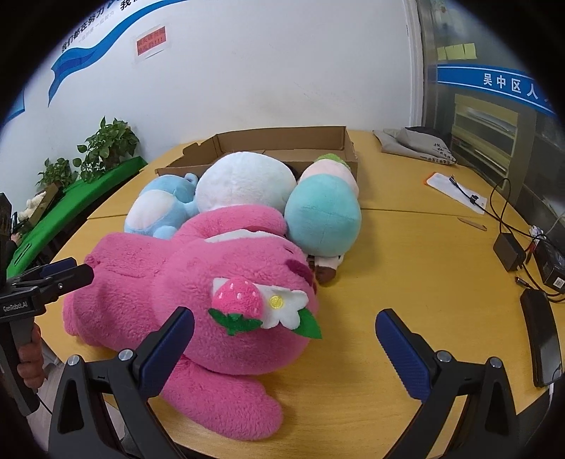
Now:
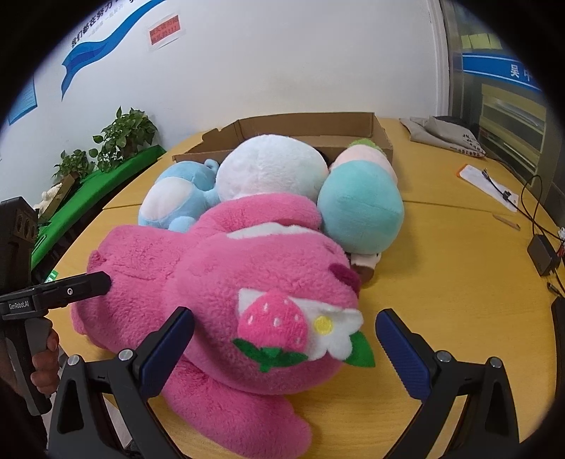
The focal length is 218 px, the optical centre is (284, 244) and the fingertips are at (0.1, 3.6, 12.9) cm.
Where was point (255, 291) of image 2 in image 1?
[226, 279]
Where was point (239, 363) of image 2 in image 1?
[215, 341]
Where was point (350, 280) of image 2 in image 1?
[302, 272]
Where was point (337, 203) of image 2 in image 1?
[299, 212]
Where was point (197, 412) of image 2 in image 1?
[181, 394]
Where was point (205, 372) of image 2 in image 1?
[188, 356]
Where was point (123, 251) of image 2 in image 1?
[116, 254]
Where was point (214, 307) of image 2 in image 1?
[194, 293]
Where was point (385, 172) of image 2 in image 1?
[345, 184]
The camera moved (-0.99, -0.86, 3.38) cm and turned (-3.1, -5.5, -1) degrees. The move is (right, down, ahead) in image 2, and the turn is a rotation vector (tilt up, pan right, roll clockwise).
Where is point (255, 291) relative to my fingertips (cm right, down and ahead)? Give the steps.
In image 1: (226, 279)
Lens distortion: small
With the camera's turn undone = (226, 279) rotated by (3.1, 5.5, 1) degrees = (248, 266)
Disparity in y = 266 - 291 = -25 px
Pixels from centre = 266 - 244 = 22 px
Depth = (focal length × move down - pixels from centre × move ahead) / disparity = (218 × (-0.86) - 22 × 3.38) / (-25) = (-187.48 - 74.36) / (-25) = -261.84 / (-25) = 10.5 cm
Right of the camera = (x - centre x) × depth / focal length = (255 - 284) × 10.5 / 218 = -1.4 cm
Down from the camera = (y - centre y) × depth / focal length = (291 - 244) × 10.5 / 218 = 2.3 cm
Offset = (right, down, depth) - fingertips = (-1.4, 2.3, 10.5) - (0.1, 3.6, 12.9) = (-1.5, -1.3, -2.4) cm
Between the fingers? no
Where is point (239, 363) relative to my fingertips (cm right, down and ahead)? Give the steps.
In image 1: (215, 341)
Lens distortion: too large to triangulate
Depth by eye ≈ 11.0 cm
Right of the camera ≈ -2.6 cm
Down from the camera ≈ 6.9 cm
Offset = (right, down, depth) - fingertips = (-2.6, 6.9, 11.0) - (0.1, 3.6, 12.9) = (-2.7, 3.3, -1.9) cm
Between the fingers? no
